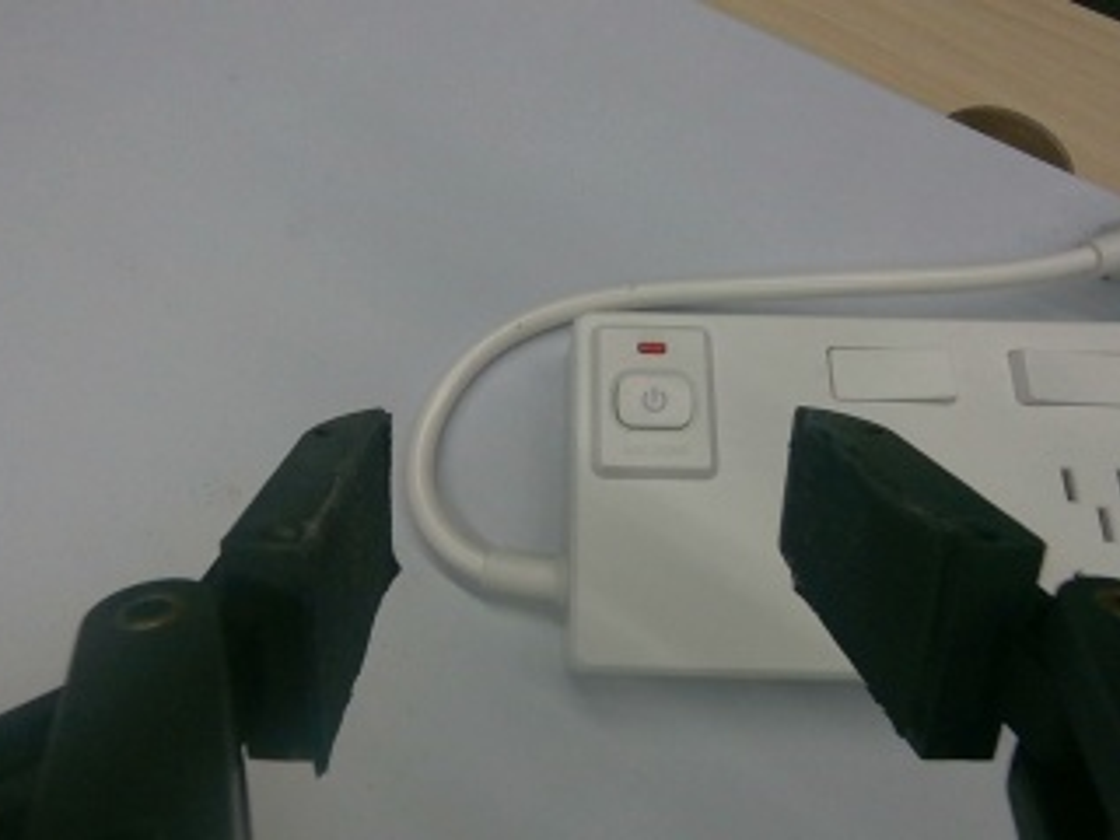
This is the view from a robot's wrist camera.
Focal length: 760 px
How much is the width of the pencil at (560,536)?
Not in view
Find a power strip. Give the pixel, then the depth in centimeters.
(754,512), 17.4 cm
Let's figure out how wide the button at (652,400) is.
1.7 cm
